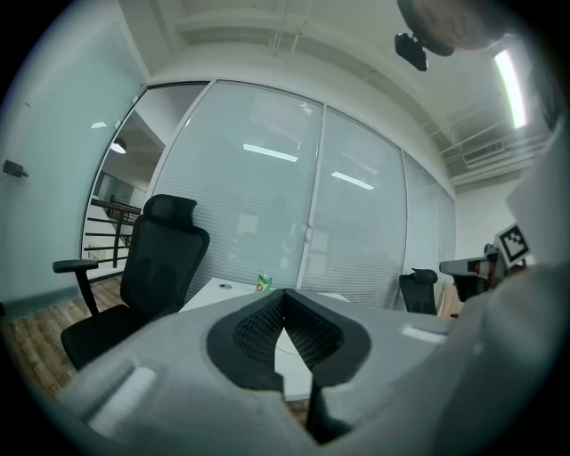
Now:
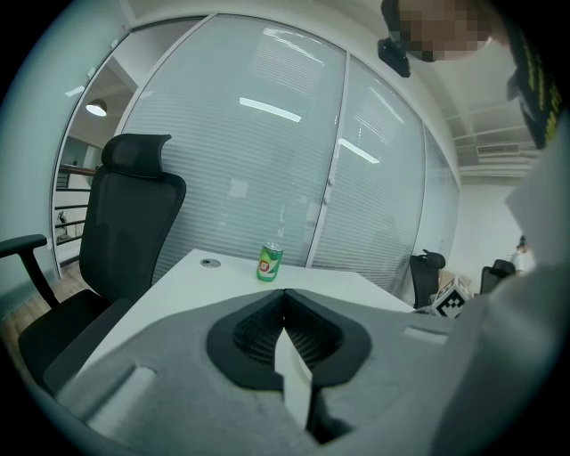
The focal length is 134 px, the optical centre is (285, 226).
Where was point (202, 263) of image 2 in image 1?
[219, 286]
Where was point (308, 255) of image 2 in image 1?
[297, 281]
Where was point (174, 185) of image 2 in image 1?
[201, 236]
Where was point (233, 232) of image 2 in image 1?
[241, 265]
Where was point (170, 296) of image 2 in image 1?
[204, 302]
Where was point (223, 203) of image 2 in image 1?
[234, 245]
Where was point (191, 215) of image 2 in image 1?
[211, 254]
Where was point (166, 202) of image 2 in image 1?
[196, 246]
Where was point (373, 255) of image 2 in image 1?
[358, 278]
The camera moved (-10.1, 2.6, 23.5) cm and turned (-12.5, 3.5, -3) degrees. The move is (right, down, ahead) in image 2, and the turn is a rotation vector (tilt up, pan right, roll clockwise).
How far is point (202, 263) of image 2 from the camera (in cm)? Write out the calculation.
Match in image 1: (219, 286)
Lens distortion: too large to triangulate
Estimated depth ≈ 38.1 cm
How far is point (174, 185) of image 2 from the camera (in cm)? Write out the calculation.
Match in image 1: (201, 236)
Lens distortion: too large to triangulate
Estimated depth ≈ 36.0 cm
